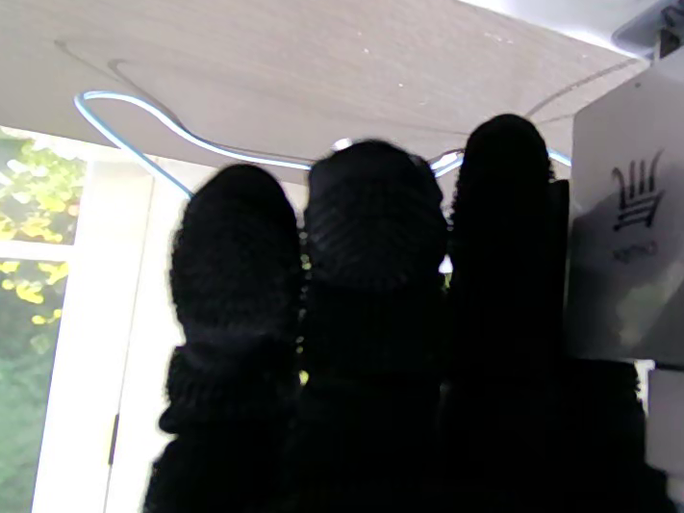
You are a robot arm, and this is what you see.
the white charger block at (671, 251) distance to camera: 7.6 cm.
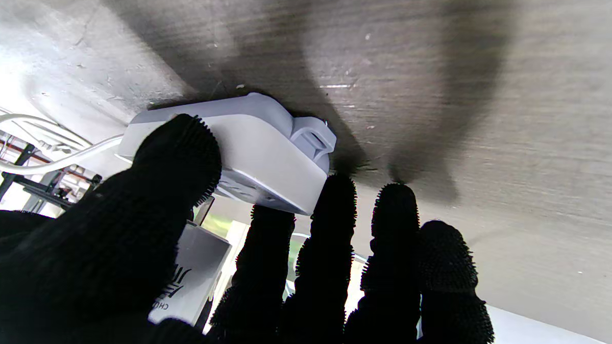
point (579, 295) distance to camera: 17.6 cm.
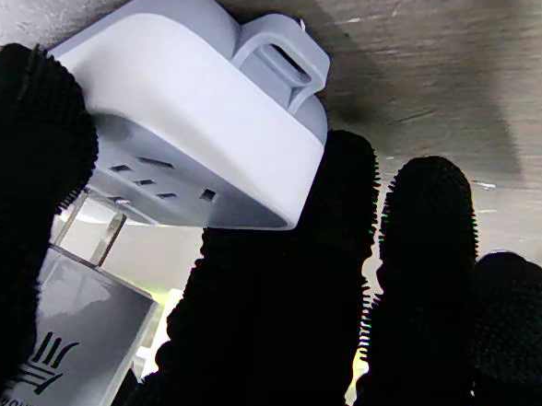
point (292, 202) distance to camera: 9.8 cm.
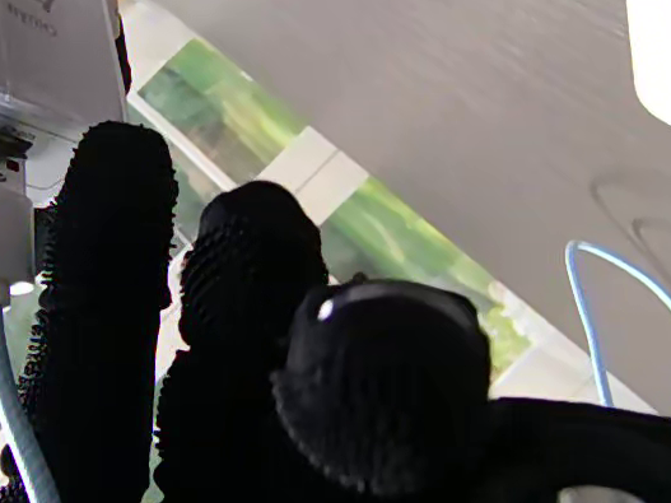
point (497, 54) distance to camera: 28.3 cm.
